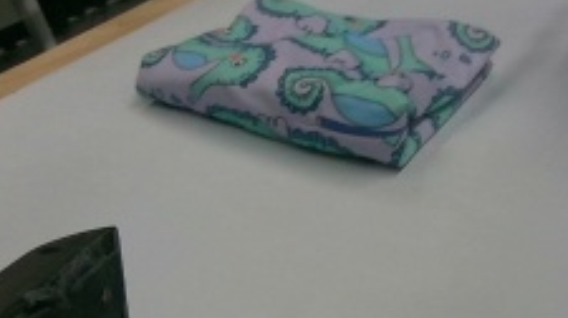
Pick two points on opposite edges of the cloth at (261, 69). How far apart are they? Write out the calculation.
Physical size ≈ 22.1 cm
Opposite edges: (150, 53), (465, 100)
Size in the image = √((465 − 150)² + (100 − 53)²) = 318 px
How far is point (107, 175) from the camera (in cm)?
33.5
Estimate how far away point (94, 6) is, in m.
2.41
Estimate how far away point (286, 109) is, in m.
0.32
